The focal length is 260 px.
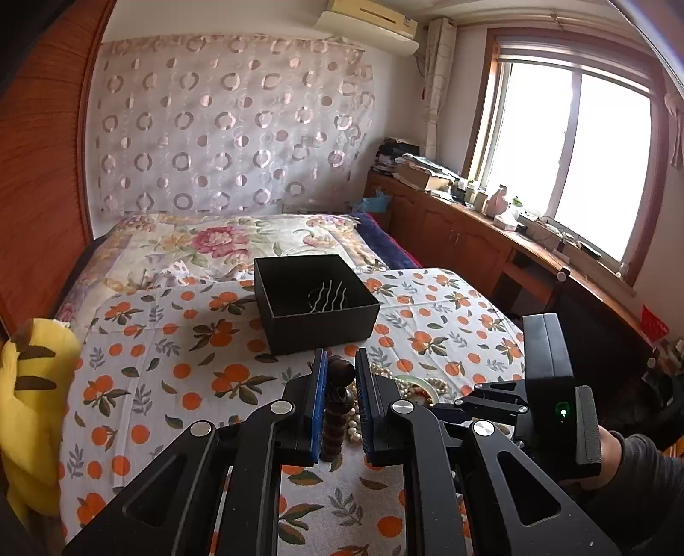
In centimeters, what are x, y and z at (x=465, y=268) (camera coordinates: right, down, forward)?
(76.3, -13.6, 149.7)

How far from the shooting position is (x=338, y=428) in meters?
0.124

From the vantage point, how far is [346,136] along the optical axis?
195.9 cm

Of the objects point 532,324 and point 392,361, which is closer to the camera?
point 532,324

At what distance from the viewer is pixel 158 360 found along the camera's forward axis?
0.777 ft

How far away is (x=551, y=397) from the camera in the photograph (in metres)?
0.095

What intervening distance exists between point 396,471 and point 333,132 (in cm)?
225.7

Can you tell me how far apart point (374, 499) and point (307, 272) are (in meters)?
0.303

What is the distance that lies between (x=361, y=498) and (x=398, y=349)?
0.642 ft

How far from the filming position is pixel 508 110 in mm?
1381

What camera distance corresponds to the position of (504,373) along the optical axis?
0.316 m

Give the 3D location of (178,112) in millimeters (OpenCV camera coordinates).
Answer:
(-1190, -1299, 1303)

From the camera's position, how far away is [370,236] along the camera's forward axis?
1.394 meters

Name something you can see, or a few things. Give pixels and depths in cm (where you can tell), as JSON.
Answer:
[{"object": "black box", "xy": [316, 299], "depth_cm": 36.8}, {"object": "dangling wooden bead bracelet", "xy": [337, 402]}]

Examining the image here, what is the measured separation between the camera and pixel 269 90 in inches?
59.46

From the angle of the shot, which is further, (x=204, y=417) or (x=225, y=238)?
(x=225, y=238)

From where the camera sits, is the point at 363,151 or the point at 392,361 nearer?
the point at 392,361

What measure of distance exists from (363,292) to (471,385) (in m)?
0.186
